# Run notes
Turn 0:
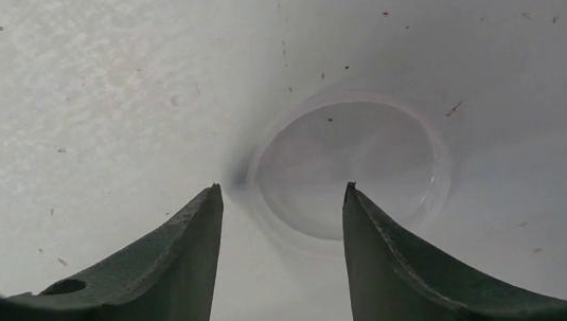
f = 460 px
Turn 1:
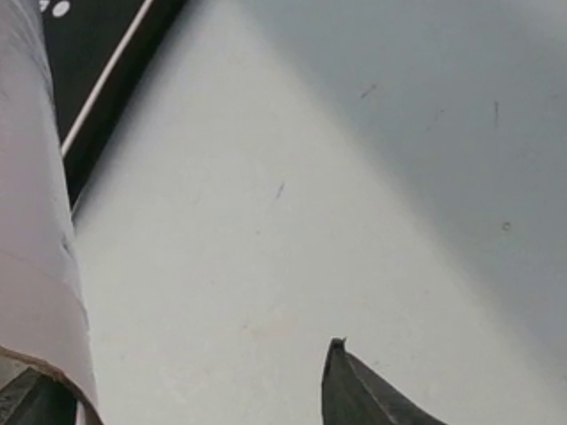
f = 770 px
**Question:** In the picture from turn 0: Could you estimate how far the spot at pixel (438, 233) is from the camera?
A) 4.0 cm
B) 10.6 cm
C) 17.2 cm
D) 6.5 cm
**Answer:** C

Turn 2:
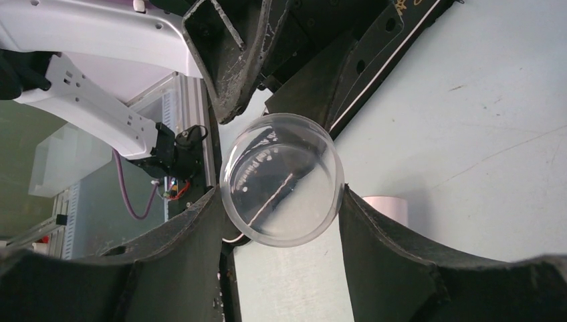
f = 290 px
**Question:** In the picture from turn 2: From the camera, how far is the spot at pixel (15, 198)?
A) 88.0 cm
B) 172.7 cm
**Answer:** A

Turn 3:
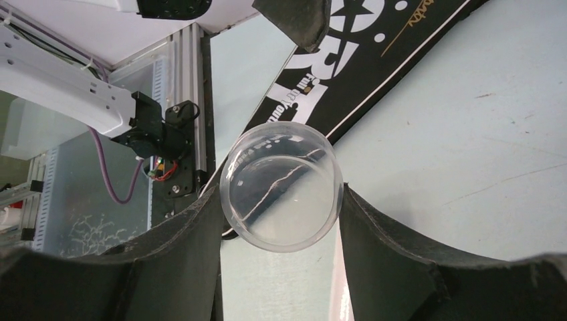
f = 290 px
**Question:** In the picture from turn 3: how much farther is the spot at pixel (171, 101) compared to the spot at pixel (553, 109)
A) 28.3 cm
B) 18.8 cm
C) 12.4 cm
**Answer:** A

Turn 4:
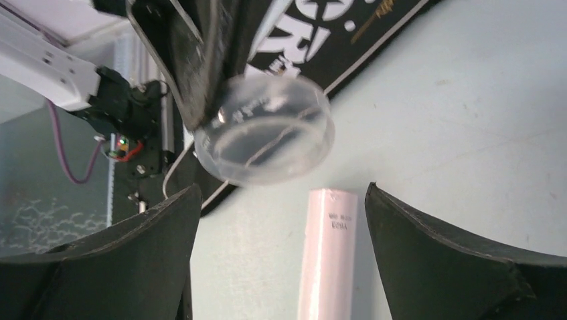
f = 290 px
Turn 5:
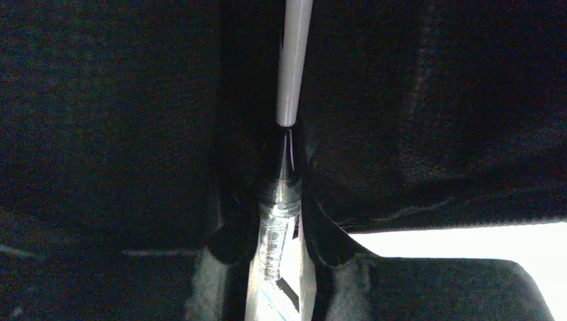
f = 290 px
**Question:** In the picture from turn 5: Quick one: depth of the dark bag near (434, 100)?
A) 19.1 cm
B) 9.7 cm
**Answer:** B

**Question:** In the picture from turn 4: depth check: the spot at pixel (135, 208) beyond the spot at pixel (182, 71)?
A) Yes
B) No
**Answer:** A

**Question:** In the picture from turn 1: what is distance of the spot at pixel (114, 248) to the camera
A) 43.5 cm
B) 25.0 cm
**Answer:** A

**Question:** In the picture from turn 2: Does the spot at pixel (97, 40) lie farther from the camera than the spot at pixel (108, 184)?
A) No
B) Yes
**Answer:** A

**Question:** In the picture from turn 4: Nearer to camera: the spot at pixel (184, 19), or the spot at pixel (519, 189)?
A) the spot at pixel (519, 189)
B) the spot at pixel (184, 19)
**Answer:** B

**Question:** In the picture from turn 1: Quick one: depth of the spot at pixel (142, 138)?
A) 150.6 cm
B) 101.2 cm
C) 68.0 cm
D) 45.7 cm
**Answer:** D

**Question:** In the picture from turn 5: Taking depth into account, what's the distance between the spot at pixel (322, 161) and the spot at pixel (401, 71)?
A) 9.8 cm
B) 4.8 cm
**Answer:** B

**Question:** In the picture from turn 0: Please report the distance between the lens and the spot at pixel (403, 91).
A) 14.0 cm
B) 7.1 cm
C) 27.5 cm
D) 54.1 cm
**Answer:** A

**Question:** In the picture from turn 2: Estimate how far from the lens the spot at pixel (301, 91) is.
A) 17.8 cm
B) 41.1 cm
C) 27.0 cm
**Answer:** A

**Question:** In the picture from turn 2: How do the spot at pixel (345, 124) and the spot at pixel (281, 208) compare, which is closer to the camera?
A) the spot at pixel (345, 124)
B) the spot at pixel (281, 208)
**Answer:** B

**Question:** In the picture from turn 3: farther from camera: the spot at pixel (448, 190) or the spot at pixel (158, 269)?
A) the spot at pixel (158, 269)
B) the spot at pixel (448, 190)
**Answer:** B

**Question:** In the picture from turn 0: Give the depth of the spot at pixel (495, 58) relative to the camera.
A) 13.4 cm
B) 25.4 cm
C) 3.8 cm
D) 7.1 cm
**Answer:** A

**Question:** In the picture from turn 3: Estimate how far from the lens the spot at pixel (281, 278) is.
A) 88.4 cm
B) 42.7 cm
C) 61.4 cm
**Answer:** B

